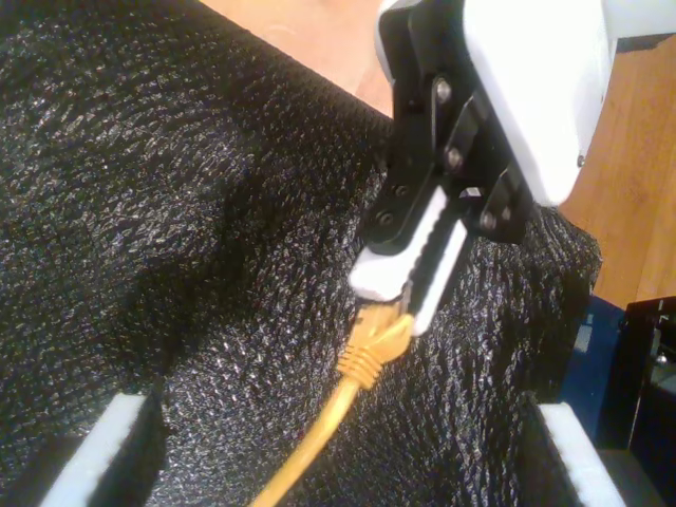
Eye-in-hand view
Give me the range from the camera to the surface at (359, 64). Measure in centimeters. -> 64.9 centimeters
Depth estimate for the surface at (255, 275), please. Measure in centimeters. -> 47.3 centimeters
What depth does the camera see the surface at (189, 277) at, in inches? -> 18.0 inches
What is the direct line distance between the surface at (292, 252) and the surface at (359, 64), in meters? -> 0.256 meters
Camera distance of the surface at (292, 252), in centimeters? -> 48.4 centimeters
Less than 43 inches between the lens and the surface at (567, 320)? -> yes
